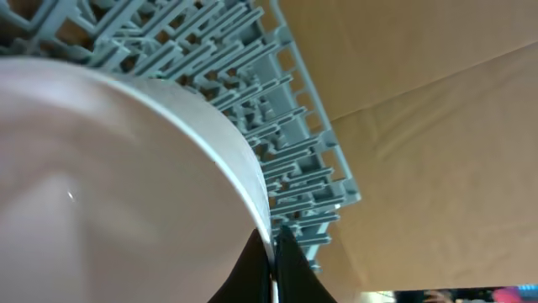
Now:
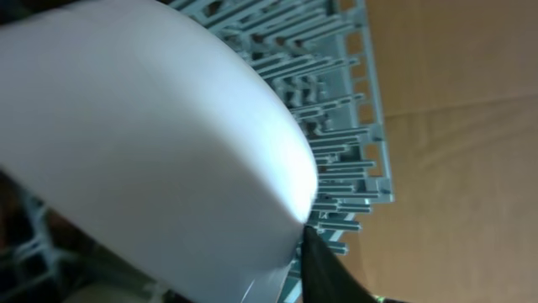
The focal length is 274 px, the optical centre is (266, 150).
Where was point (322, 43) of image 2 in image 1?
[256, 65]
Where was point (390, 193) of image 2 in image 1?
[356, 192]
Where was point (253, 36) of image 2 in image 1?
[182, 78]
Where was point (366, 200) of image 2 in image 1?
[336, 205]
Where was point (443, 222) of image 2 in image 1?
[413, 206]
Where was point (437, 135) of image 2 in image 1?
[385, 127]
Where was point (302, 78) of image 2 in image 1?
[243, 105]
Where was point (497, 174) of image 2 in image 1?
[446, 150]
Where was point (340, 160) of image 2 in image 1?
[301, 172]
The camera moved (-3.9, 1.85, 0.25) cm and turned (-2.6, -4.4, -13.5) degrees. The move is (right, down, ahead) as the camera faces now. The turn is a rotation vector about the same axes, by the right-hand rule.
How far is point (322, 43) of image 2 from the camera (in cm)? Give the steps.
In image 1: (256, 65)
Lens distortion: small
Without the rotation = (256, 65) rotated by (2.6, 4.4, 13.5) degrees = (299, 54)
Parallax in x = 299 - 322 = -23 px
Pixels from centre = 299 - 266 = 33 px
Depth = (focal length * move right - pixels from centre * move ahead) / parallax = (274 * (-3.9) - 33 * 0.25) / (-23) = (-1068.6 - 8.25) / (-23) = -1076.85 / (-23) = 46.8 cm
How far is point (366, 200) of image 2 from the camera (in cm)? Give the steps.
In image 1: (336, 205)
Lens distortion: small
Without the rotation = (336, 205) rotated by (2.6, 4.4, 13.5) degrees = (344, 211)
Parallax in x = 344 - 366 = -22 px
Pixels from centre = 344 - 266 = 78 px
Depth = (focal length * move right - pixels from centre * move ahead) / parallax = (274 * (-3.9) - 78 * 0.25) / (-22) = (-1068.6 - 19.5) / (-22) = -1088.1 / (-22) = 49.5 cm
